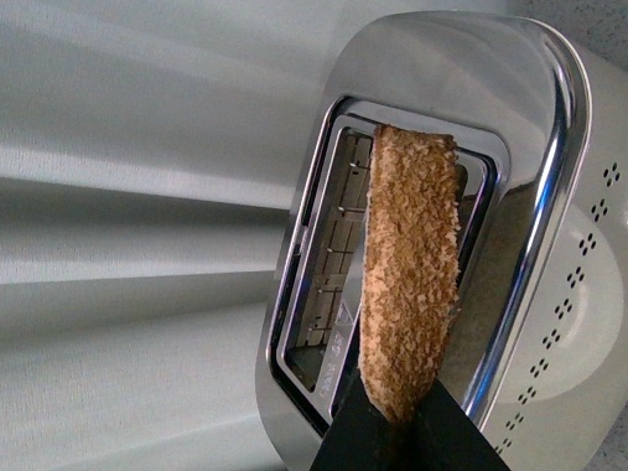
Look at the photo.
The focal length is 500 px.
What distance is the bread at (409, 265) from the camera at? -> 82 mm
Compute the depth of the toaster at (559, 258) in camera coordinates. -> 171 mm
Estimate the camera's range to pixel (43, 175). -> 281 mm
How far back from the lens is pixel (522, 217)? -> 165 mm
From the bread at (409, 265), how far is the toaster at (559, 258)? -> 115 mm
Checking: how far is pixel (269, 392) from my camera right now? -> 304 mm
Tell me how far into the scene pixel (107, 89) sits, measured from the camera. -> 310 mm
